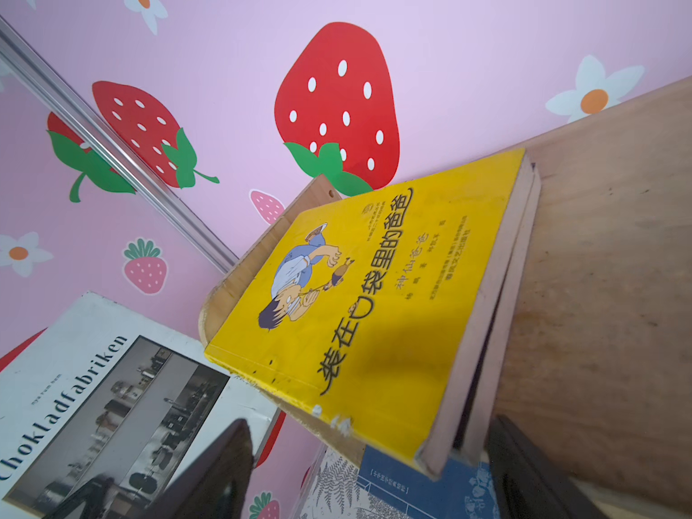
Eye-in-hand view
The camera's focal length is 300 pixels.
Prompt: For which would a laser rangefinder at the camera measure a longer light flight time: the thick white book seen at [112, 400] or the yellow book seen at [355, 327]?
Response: The thick white book

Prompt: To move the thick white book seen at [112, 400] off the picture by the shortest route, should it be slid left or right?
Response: Left

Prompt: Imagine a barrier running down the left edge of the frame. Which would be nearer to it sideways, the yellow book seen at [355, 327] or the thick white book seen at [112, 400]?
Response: The thick white book

